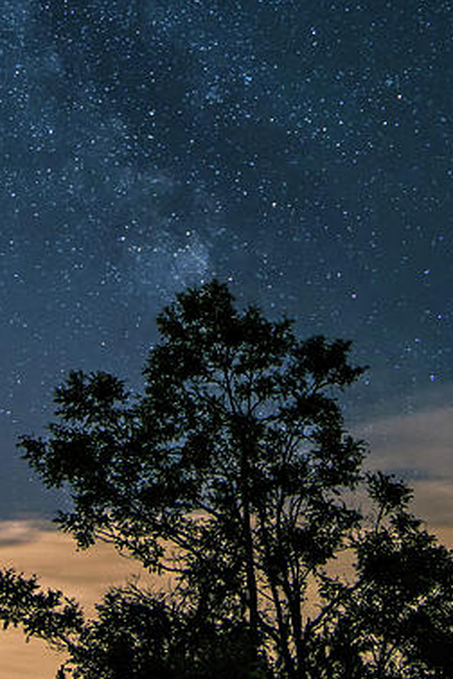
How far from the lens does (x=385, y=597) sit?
856 inches

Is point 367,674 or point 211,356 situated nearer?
point 367,674

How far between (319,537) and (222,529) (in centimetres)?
217

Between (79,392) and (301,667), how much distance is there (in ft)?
24.9

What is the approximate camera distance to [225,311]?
22921 mm

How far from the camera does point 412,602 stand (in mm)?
21737

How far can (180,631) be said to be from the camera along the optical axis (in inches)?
822

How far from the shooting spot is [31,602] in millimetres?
21949

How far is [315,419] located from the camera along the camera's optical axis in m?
23.0

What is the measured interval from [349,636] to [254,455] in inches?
171

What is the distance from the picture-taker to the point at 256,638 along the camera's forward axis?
766 inches

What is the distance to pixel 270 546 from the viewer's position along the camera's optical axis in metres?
22.0

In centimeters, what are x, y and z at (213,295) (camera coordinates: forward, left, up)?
(2308, 32, 103)

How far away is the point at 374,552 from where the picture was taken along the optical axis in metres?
21.9

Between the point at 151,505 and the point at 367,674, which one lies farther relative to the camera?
the point at 151,505

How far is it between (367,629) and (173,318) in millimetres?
7927

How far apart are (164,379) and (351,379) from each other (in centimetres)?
441

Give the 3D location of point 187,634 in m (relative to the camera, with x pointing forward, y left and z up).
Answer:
(20.53, 0.77, -5.88)

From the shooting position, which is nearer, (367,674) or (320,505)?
(367,674)

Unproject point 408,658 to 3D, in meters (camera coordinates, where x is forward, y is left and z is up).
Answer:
(21.38, -3.83, -6.60)

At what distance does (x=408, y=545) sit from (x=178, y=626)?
5.25 meters
